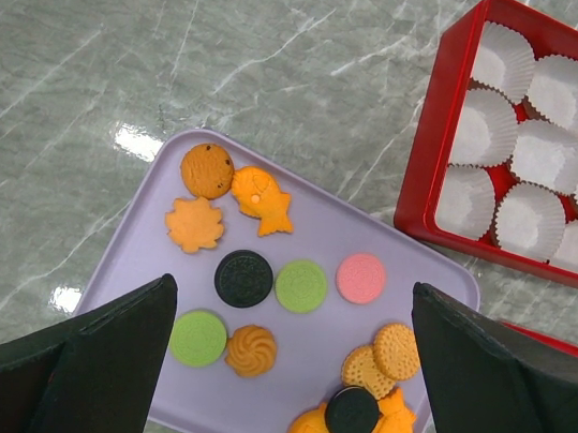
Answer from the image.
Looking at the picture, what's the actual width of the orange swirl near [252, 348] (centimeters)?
~4 cm

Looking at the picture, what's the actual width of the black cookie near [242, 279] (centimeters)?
~5 cm

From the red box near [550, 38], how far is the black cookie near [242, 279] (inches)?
~13 in

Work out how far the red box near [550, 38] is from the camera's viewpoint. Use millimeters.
~362 mm

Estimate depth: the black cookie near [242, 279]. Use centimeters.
~33 cm

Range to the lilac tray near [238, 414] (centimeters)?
~34 cm

